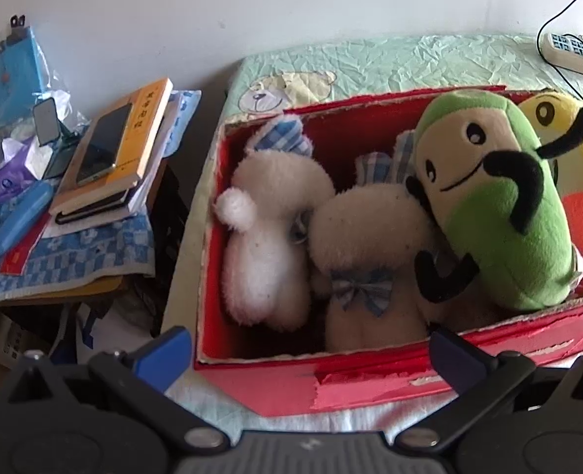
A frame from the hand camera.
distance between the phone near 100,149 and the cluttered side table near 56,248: 16 centimeters
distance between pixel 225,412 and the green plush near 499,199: 24 centimeters
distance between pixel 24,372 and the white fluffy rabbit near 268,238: 16 centimeters
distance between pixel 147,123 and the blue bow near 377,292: 45 centimeters
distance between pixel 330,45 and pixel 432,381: 60 centimeters
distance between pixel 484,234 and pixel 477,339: 5 centimeters
